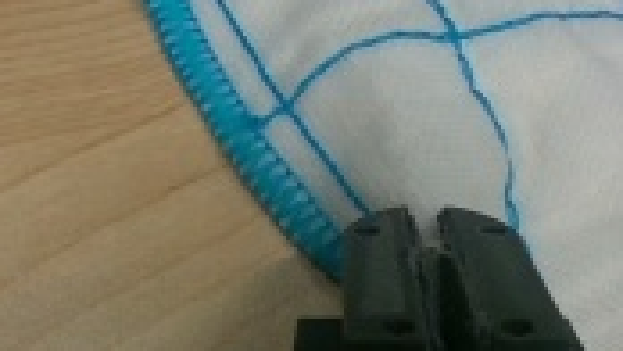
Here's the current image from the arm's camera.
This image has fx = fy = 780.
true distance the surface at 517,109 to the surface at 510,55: 9 millimeters
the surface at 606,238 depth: 112 millimeters
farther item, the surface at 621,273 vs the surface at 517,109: the surface at 517,109
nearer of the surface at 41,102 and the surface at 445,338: the surface at 445,338
